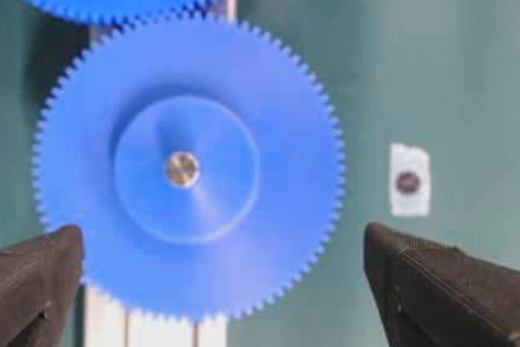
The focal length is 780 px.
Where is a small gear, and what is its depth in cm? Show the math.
Pixel: (188, 143)
Opposite edges: (36, 137), (341, 196)
Size in the image = sqrt((341 - 36)^2 + (196 - 137)^2) = 311 px
Physical size ≈ 12.2 cm
Depth = focal length * physical size / size in the image = 780 * 12.2 / 311 = 30.6 cm
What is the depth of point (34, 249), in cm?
14.2
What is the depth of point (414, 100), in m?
0.351
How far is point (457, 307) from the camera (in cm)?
11.2
